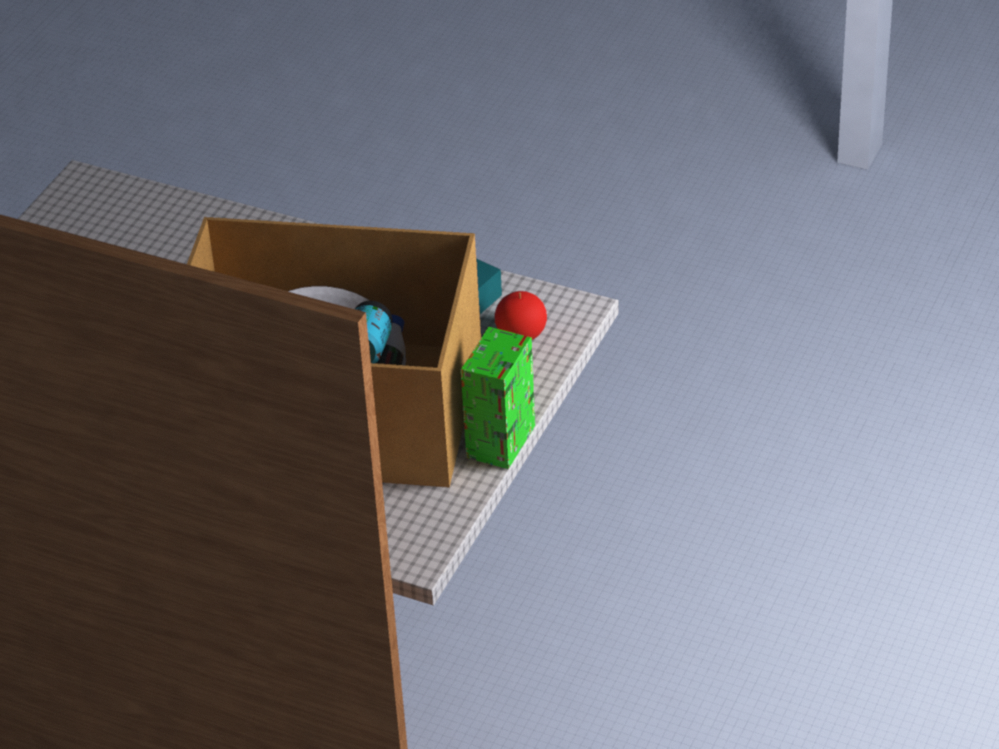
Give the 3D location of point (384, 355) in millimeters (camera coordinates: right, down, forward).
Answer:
(-163, -27, 3698)

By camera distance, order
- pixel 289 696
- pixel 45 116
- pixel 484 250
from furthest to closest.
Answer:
pixel 45 116 → pixel 484 250 → pixel 289 696

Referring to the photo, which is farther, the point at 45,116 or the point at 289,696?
the point at 45,116

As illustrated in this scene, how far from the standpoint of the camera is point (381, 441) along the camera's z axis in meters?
3.638

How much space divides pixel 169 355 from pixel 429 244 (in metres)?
0.655

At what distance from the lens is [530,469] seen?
4.684 meters

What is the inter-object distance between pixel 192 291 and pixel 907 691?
5.432 feet

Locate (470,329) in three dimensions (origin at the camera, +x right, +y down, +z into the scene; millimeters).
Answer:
(-42, -66, 3779)

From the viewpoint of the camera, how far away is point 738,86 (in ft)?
18.165

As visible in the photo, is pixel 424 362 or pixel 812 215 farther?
pixel 812 215

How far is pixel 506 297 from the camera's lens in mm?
3881

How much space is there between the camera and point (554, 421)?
4.776 meters

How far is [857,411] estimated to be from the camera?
4765 mm

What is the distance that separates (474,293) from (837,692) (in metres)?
0.986

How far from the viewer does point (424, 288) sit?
150.76 inches

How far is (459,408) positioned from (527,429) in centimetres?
10.1

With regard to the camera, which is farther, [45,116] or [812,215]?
[45,116]

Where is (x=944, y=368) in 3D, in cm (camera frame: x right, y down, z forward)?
(82.6, -1.2, 484.3)

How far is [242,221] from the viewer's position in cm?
379.5

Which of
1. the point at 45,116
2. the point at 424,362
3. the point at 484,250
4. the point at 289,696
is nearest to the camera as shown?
the point at 289,696

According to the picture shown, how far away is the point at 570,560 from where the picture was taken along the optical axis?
451.1 centimetres

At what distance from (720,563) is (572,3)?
68.98 inches

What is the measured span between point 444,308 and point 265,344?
752 millimetres
